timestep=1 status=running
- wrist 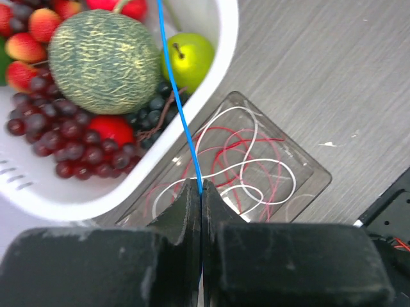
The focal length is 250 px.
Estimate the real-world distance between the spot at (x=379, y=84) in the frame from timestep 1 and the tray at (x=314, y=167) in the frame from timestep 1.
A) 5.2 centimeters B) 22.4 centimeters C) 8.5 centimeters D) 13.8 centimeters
D)

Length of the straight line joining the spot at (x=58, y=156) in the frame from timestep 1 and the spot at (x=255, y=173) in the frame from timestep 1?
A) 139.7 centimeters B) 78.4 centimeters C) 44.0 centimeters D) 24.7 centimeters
D)

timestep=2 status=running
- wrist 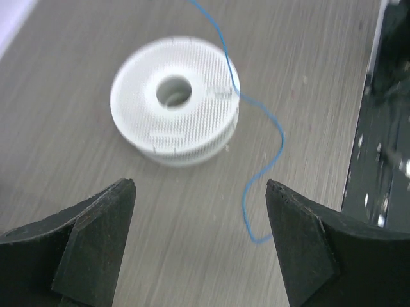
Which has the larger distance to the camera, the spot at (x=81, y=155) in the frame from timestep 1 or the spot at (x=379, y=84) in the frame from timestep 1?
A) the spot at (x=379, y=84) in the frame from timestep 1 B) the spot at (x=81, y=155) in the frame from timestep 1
A)

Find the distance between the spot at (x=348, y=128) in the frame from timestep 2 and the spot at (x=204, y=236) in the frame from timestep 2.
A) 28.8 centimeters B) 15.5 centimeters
A)

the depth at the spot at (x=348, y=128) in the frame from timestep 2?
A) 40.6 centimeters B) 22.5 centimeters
A)

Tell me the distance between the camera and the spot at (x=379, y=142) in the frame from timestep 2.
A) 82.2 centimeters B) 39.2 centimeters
B)

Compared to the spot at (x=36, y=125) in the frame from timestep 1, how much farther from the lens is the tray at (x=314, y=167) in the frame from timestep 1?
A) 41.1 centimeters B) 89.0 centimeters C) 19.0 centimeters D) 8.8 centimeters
D)

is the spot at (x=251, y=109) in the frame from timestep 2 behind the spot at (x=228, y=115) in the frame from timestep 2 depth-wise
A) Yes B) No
A)

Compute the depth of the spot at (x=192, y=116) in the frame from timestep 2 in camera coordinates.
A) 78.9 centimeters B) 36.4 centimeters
B)

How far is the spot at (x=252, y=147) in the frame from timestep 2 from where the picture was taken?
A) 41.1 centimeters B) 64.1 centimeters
A)

